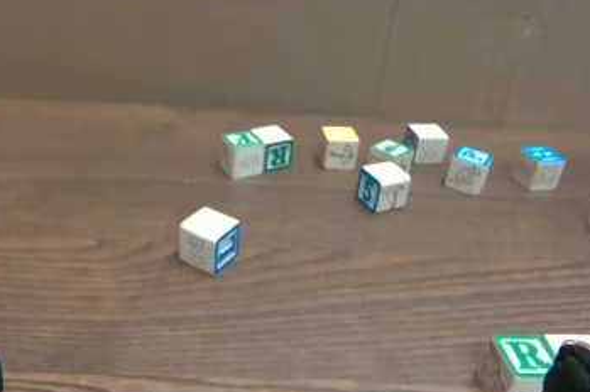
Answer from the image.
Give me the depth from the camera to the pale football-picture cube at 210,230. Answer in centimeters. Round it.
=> It's roughly 37 cm from the lens.
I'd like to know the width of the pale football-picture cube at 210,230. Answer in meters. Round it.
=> About 0.05 m, judging by the image.
